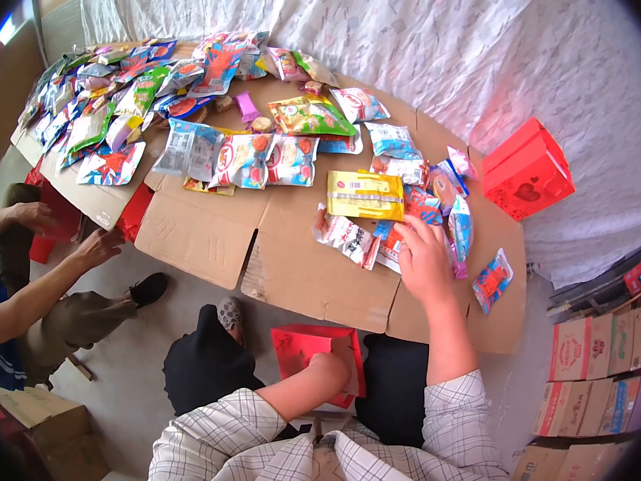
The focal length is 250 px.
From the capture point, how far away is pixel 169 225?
39.0cm

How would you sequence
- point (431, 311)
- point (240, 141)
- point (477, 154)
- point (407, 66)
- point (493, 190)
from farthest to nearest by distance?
1. point (477, 154)
2. point (493, 190)
3. point (407, 66)
4. point (240, 141)
5. point (431, 311)

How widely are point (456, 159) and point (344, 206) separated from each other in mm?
383

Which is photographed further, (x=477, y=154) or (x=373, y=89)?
(x=477, y=154)

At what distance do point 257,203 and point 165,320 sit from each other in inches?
26.11

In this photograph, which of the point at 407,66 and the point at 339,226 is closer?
the point at 339,226

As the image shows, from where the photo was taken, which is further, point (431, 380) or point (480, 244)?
point (480, 244)

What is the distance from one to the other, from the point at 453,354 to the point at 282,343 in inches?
17.48

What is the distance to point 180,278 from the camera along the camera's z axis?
0.798 metres

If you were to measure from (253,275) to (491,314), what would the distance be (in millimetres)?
555

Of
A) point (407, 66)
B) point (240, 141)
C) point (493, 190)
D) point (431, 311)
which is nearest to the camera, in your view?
point (431, 311)

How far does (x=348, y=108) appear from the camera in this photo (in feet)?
1.728

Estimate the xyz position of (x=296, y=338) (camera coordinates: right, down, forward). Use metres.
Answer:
(-0.058, 0.237, 0.562)

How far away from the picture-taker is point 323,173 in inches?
19.02

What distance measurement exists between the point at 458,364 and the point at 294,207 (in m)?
0.395

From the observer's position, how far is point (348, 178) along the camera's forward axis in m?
0.477

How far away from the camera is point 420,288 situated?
1.146 feet

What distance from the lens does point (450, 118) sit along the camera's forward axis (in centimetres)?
62.2

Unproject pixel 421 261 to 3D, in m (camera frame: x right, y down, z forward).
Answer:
(0.153, 0.033, 0.353)

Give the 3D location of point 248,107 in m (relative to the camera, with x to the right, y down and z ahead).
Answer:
(-0.162, -0.295, 0.474)

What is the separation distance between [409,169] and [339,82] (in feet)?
1.060

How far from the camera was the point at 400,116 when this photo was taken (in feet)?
1.962

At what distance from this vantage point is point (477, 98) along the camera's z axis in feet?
1.688
